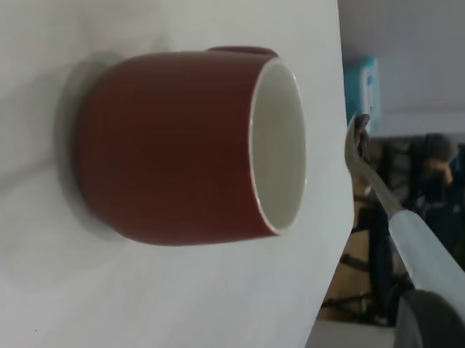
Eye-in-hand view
Operator: The rounded dark-red ceramic mug — depth? Tell me briefly.
Robot: It's roughly 22.2cm from the lens.
Operator: Would a ruler show the rounded dark-red ceramic mug as wider than 5cm?
Robot: Yes.
